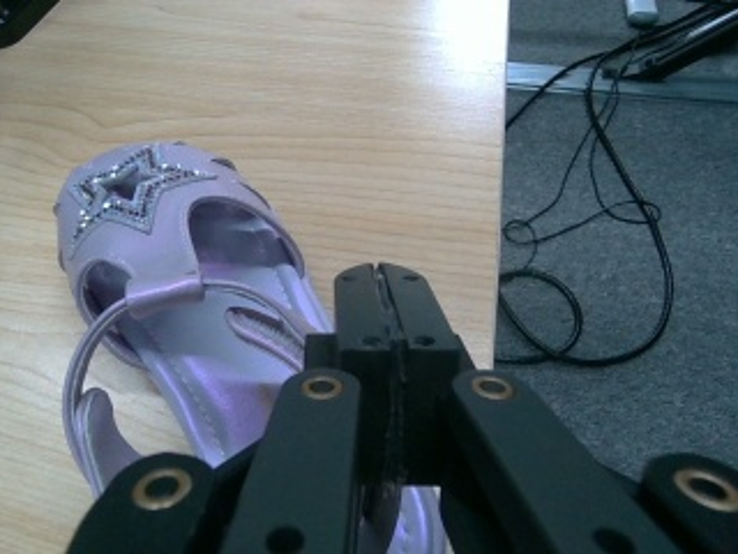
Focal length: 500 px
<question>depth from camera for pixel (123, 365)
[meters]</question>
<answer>That's 0.166 meters.</answer>
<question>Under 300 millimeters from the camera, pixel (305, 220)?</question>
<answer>Yep</answer>
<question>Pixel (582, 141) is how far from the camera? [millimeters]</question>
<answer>It's 1086 millimeters away.</answer>
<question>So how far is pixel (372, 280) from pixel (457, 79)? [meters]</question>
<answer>I get 0.171 meters.</answer>
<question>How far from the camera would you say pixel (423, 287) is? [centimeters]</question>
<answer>Looks like 10.6 centimeters.</answer>
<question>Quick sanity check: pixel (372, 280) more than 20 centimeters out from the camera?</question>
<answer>Nope</answer>
